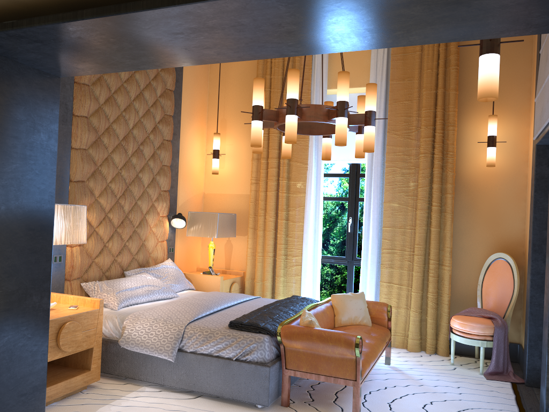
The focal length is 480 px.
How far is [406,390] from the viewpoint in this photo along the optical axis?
397cm

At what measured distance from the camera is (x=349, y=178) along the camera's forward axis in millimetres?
5958

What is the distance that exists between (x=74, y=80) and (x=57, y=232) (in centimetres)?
156

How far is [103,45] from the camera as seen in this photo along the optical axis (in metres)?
2.05

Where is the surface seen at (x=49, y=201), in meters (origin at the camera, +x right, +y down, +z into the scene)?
(-1.21, -0.08, 2.55)

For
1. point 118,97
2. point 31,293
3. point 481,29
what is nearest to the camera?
point 481,29

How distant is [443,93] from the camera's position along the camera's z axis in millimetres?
5141

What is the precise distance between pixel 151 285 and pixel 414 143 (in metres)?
3.20

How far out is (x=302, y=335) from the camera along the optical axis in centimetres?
342

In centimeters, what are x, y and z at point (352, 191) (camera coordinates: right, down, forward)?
(97, -31, 592)

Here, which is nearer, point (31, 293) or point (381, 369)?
point (31, 293)

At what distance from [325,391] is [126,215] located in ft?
8.63

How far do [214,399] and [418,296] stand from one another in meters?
2.61

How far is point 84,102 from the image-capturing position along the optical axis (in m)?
4.27

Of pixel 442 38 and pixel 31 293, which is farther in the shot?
pixel 31 293

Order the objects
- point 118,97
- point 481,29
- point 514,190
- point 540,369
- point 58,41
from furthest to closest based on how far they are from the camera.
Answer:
point 514,190
point 118,97
point 540,369
point 58,41
point 481,29

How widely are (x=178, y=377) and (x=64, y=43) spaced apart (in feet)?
8.42

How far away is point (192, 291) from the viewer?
17.6 ft

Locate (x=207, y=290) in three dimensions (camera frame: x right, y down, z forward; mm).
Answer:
(-793, 878, 5604)

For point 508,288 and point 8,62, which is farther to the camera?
point 508,288

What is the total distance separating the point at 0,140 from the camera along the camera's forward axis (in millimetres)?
2268

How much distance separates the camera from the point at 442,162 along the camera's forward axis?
514 centimetres

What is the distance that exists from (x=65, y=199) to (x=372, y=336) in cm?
297
